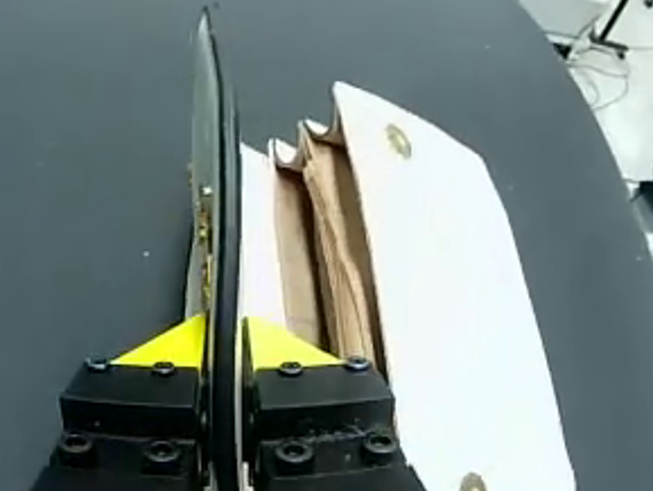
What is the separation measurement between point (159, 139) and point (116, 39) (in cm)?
11.2

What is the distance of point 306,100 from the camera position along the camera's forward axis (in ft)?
1.076

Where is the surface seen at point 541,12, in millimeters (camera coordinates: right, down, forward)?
(881, -832, 1573)

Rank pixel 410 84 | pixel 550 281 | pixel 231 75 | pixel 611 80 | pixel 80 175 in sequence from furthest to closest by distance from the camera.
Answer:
1. pixel 611 80
2. pixel 410 84
3. pixel 231 75
4. pixel 550 281
5. pixel 80 175

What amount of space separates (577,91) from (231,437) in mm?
441

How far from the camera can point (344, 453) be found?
7.9 centimetres

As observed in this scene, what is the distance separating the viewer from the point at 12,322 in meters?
0.217

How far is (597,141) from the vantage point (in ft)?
1.234

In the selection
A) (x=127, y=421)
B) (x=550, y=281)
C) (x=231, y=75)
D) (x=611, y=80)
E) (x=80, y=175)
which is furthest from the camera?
(x=611, y=80)

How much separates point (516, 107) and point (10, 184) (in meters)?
0.387

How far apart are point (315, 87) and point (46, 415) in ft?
0.909

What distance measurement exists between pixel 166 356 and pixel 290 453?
0.038 m

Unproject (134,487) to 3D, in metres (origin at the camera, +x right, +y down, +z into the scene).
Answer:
(-0.028, 0.041, 0.067)

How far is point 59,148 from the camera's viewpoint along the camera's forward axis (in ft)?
0.886

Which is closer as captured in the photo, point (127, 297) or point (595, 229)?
point (127, 297)

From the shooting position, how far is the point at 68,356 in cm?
21.8

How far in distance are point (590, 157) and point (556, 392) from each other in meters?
0.205

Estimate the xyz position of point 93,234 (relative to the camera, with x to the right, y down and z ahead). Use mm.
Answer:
(-131, -3, 251)

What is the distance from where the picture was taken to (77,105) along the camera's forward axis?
288 mm

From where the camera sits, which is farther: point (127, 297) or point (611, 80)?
point (611, 80)

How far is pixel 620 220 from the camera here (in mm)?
339

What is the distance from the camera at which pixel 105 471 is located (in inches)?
2.71

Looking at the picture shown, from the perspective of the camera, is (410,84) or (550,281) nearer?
(550,281)
